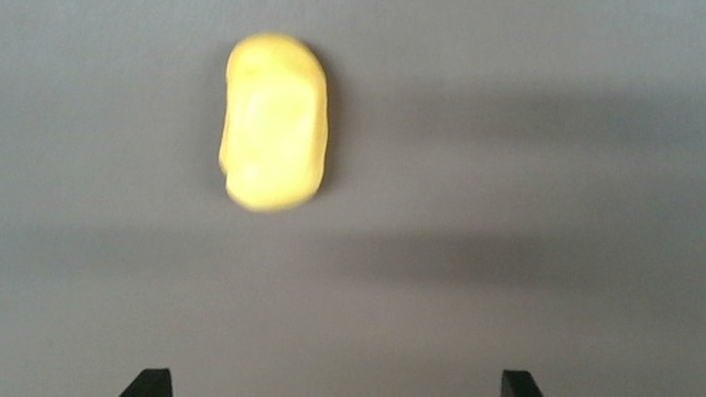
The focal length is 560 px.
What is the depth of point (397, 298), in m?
0.342
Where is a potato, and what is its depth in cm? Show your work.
Location: (276, 124)
Edge pixels: (268, 211), (283, 35)
Span in pixels = √((283 - 268)² + (211 - 35)²) = 177 px
Actual span ≈ 9.0 cm
Depth = focal length · actual span / span in pixels = 560 · 9.0 / 177 = 28.5 cm
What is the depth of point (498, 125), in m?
0.314
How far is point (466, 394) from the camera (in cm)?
35.6
